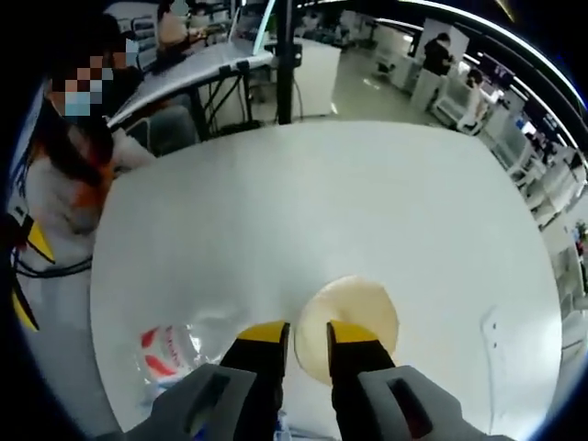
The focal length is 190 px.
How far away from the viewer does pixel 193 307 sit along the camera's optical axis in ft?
0.550

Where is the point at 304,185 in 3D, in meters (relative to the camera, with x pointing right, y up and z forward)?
(0.002, 0.059, 0.254)

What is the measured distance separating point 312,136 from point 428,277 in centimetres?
28.4

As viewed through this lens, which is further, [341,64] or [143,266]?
[341,64]

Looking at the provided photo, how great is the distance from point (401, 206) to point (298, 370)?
243mm

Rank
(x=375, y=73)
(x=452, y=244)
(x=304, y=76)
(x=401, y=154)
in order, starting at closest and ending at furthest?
(x=452, y=244) < (x=401, y=154) < (x=304, y=76) < (x=375, y=73)

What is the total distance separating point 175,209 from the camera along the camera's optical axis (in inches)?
8.81

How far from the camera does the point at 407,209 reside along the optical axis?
248 millimetres

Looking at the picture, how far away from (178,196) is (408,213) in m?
0.327

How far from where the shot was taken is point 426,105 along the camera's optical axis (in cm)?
198.6

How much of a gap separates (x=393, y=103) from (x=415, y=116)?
36.7 centimetres

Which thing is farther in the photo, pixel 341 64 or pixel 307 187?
pixel 341 64

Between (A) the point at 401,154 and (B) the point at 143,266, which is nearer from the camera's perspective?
(B) the point at 143,266

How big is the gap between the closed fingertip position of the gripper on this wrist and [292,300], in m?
0.060

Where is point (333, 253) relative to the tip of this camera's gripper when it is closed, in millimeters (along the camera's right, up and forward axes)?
(22, 30, 82)

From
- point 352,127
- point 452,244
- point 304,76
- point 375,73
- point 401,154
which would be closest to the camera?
point 452,244

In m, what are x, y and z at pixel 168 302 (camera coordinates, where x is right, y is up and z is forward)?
(-0.148, -0.080, 0.165)

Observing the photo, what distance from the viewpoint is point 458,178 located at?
1.007 feet

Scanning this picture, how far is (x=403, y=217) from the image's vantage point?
24.1 cm

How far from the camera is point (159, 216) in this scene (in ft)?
0.711

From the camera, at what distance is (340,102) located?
6.191ft

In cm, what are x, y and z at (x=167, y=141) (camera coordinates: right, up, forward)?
(-88.7, 58.0, 94.7)

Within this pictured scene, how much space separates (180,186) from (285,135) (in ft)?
0.632

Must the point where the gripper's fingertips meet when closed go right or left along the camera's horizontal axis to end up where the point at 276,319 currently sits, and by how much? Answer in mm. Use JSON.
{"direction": "left", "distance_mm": 37}

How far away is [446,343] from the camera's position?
0.519 feet

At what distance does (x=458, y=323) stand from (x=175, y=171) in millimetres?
475

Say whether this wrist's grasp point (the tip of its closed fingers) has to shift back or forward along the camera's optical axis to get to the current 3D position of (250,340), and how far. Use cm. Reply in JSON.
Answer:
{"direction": "back", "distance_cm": 4.6}
